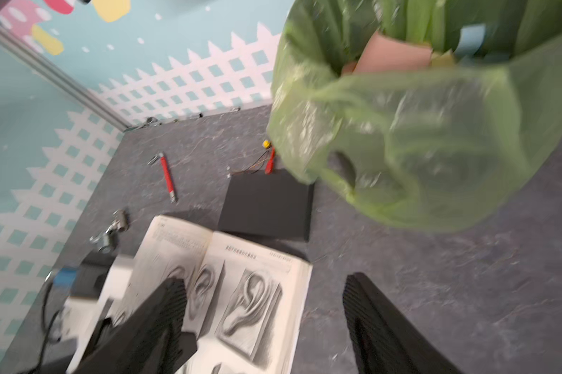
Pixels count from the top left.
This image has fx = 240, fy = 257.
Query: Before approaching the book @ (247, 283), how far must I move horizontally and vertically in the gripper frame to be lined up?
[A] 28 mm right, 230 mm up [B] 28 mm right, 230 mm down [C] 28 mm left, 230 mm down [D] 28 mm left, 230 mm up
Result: [C] 28 mm left, 230 mm down
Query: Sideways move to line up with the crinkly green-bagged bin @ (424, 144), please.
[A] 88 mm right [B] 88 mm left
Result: [A] 88 mm right
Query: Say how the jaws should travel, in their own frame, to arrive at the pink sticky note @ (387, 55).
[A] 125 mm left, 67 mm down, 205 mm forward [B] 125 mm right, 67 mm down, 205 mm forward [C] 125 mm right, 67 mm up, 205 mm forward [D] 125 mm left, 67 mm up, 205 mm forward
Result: [C] 125 mm right, 67 mm up, 205 mm forward
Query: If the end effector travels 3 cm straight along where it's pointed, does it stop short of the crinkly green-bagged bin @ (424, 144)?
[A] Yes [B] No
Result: [A] Yes
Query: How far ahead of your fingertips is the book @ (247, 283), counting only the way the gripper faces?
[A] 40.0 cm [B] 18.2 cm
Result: [B] 18.2 cm
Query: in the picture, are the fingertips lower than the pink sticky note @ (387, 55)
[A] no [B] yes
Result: [B] yes
